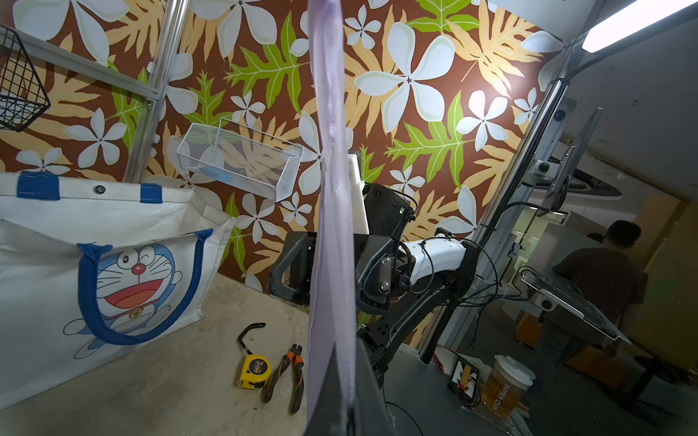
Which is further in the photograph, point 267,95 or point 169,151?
point 169,151

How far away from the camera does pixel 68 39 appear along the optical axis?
488mm

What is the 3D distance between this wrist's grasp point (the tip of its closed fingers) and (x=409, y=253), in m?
0.31

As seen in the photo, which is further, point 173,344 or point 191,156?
point 191,156

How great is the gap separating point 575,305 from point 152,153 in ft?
3.80

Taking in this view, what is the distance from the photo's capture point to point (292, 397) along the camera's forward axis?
46.8 cm

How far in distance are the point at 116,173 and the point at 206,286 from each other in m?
0.49

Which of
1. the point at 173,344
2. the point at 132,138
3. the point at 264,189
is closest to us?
the point at 173,344

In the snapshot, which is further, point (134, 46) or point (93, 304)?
point (134, 46)

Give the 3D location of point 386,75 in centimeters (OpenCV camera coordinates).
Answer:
(10.7, -35.9, 66.8)

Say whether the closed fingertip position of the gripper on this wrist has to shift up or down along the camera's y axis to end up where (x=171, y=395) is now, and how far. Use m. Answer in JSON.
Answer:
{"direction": "down", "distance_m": 0.217}

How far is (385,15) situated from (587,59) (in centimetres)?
49.4

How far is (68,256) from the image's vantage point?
0.28m

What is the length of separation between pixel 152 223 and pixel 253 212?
11.26 inches

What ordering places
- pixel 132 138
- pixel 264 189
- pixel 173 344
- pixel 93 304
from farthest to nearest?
pixel 132 138 > pixel 264 189 > pixel 173 344 > pixel 93 304

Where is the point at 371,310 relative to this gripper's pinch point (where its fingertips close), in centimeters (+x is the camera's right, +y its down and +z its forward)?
(2.0, 2.3, 10.7)

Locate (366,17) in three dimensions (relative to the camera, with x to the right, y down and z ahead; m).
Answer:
(0.050, -0.492, 0.650)

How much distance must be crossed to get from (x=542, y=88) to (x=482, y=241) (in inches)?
16.25

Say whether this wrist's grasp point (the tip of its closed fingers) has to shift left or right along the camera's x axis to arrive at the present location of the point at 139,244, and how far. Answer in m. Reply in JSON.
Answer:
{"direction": "left", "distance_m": 0.312}

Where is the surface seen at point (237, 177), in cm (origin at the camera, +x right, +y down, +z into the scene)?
(-27.9, -9.1, 62.2)

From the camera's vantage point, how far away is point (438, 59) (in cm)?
65.3

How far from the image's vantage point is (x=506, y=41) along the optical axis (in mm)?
638

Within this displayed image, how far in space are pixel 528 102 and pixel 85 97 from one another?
1.09m

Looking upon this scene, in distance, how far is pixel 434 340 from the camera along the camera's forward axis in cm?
73.5

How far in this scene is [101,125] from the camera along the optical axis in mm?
612

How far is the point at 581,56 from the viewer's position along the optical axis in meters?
0.58

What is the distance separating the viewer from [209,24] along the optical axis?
68.4 cm
